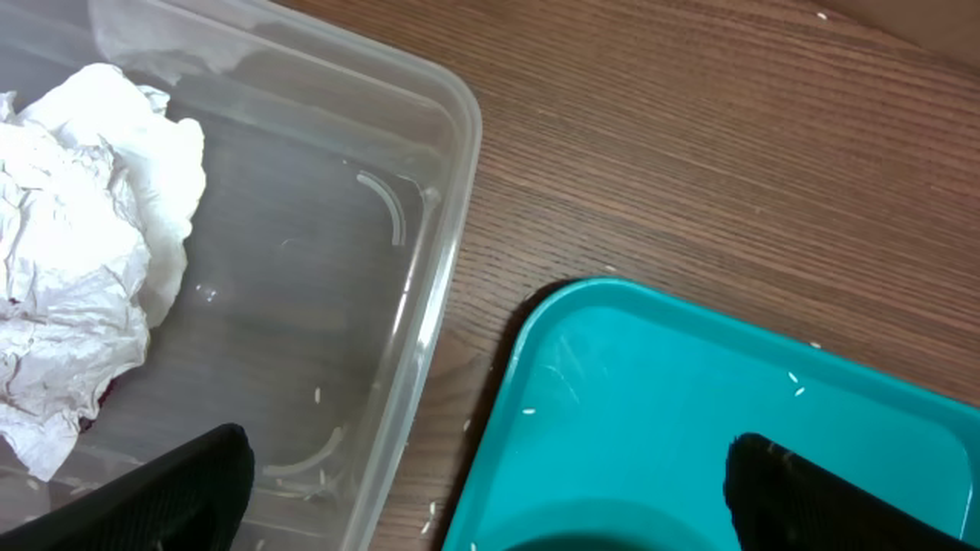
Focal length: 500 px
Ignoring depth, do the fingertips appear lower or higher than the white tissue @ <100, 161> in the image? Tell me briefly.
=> The fingertips are lower in the image.
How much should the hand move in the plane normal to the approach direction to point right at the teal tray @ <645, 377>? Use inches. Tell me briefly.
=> Move 3.2 inches to the right and 3.6 inches down.
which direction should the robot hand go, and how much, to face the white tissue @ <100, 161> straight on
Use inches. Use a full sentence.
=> The move is 5.8 inches to the left and 1.2 inches up.
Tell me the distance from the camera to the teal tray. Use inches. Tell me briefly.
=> 10.3 inches from the camera.
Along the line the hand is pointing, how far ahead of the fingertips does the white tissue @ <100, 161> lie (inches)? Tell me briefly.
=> Approx. 4.5 inches.
